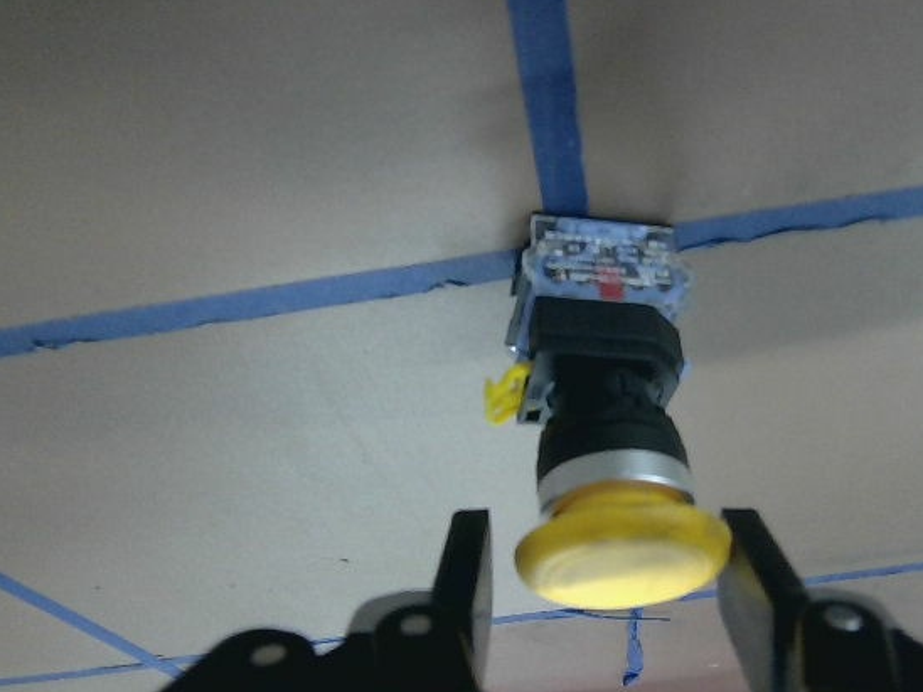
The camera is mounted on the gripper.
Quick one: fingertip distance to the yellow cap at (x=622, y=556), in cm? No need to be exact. It's 3 cm.
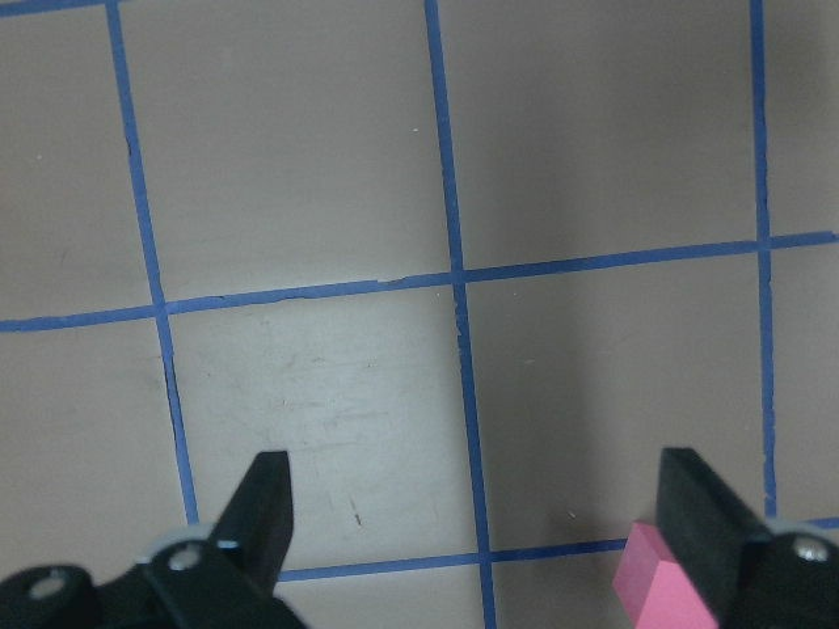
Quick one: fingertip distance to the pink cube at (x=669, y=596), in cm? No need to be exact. It's 37 cm.
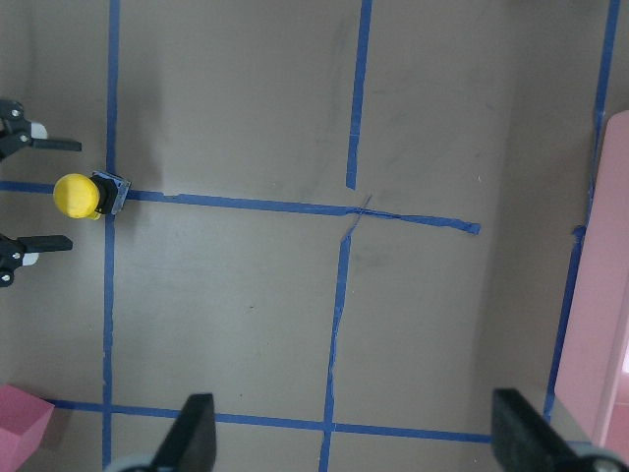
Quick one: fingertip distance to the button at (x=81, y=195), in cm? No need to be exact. It's 32 cm.
